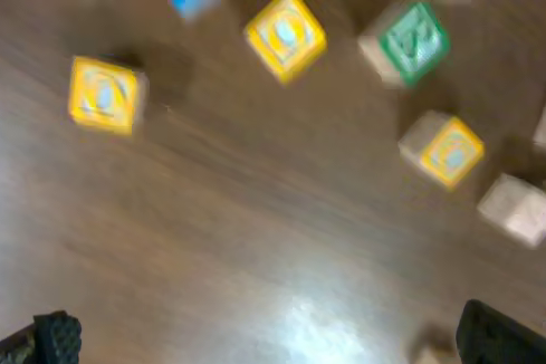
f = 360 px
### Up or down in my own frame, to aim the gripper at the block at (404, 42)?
up

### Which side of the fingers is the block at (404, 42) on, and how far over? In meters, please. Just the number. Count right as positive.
+0.078

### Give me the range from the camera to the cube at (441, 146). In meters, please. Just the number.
0.212

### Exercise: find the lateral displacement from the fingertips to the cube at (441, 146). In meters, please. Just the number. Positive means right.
+0.109

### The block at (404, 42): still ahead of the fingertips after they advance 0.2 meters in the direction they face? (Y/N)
N

